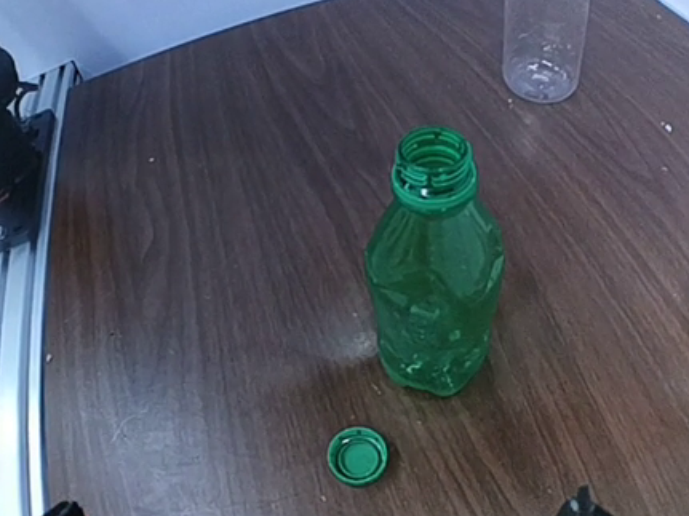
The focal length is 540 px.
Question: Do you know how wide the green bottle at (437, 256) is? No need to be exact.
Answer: roughly 2 in

